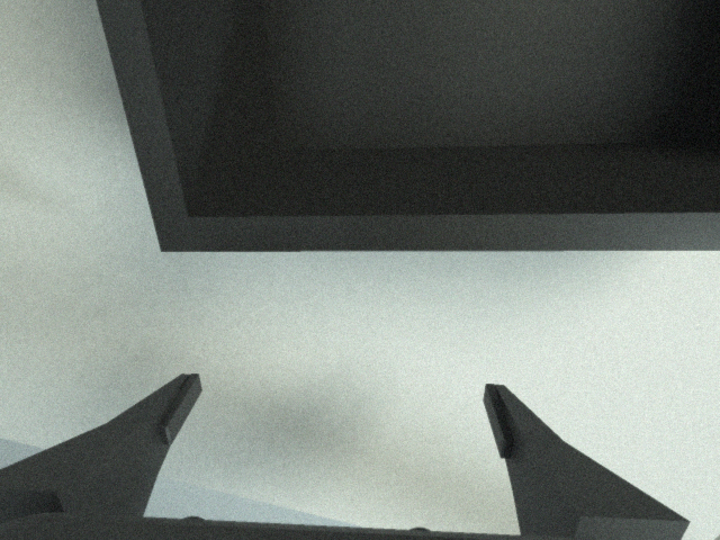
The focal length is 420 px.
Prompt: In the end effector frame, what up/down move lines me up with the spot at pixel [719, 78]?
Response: Up by 7.9 centimetres.

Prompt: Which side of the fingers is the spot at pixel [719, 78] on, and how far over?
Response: Right by 10.7 centimetres.

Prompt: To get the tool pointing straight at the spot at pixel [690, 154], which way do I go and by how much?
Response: Right by 9.2 centimetres; up by 6.1 centimetres.

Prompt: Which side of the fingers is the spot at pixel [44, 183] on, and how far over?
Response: Left by 11.3 centimetres.

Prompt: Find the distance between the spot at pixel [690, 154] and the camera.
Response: ~11.2 centimetres.

